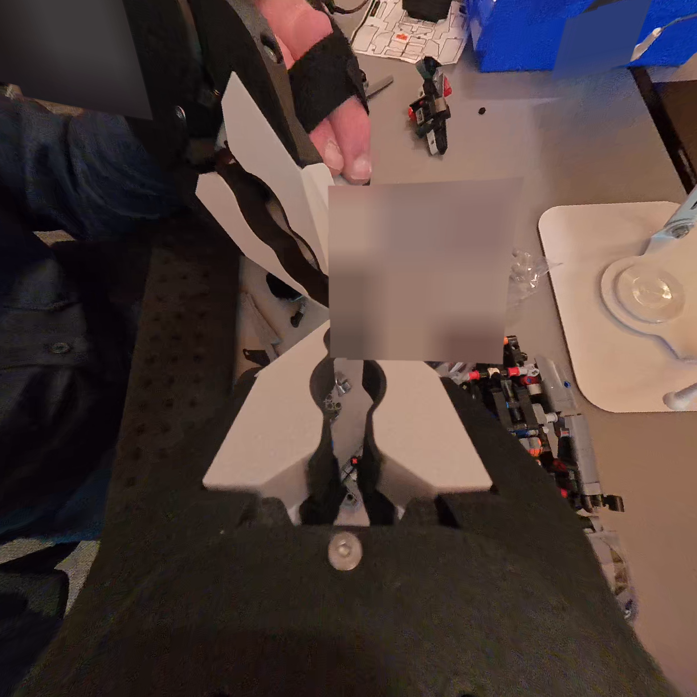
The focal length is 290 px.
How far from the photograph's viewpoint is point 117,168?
0.886 feet

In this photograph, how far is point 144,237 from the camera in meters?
0.366

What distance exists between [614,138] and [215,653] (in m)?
0.552

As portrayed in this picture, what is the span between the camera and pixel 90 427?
1.040ft

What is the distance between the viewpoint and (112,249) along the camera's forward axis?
40.1 centimetres

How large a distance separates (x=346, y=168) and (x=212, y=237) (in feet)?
0.723

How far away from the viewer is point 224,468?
66 millimetres

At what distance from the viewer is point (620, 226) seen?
1.041 ft

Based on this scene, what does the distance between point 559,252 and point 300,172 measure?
314 millimetres

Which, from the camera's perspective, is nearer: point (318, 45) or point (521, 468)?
point (521, 468)

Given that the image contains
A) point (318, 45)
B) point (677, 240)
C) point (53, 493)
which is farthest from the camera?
point (53, 493)

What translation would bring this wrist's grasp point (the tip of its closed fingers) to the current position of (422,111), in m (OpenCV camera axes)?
(0.087, -0.268, 0.197)

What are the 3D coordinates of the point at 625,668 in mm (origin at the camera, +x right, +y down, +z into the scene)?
(39, 44, 41)

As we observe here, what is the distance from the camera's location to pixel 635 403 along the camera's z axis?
10.41 inches

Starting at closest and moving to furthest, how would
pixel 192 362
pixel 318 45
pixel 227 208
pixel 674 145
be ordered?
pixel 318 45
pixel 227 208
pixel 192 362
pixel 674 145

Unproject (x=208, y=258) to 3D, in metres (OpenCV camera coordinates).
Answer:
(-0.146, -0.094, 0.305)

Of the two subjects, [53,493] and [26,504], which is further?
[53,493]

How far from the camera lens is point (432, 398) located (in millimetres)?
87

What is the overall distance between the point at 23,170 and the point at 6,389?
0.686 ft

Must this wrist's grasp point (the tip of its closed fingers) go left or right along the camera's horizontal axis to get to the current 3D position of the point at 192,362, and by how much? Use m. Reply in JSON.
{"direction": "left", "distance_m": 0.146}

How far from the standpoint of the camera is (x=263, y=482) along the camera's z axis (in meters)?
0.064

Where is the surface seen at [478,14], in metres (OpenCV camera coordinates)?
(0.159, -0.409, 0.357)

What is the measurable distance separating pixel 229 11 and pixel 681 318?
1.356 feet

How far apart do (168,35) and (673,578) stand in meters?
0.451

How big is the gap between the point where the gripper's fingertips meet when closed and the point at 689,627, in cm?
34.5

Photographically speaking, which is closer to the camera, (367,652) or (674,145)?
(367,652)

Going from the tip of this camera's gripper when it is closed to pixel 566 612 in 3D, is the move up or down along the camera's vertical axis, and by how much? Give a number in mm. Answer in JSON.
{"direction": "down", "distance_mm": 54}
